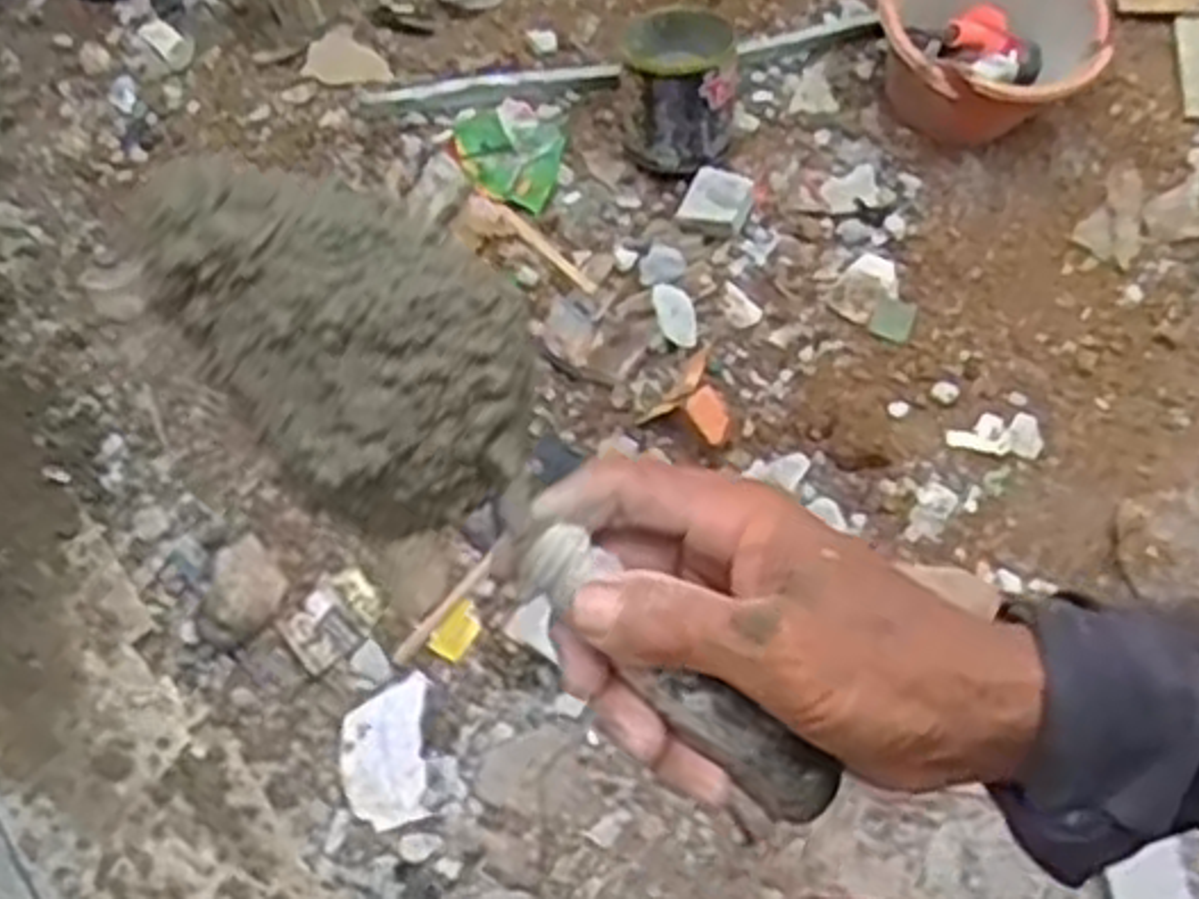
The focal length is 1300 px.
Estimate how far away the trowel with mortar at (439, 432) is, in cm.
43.4
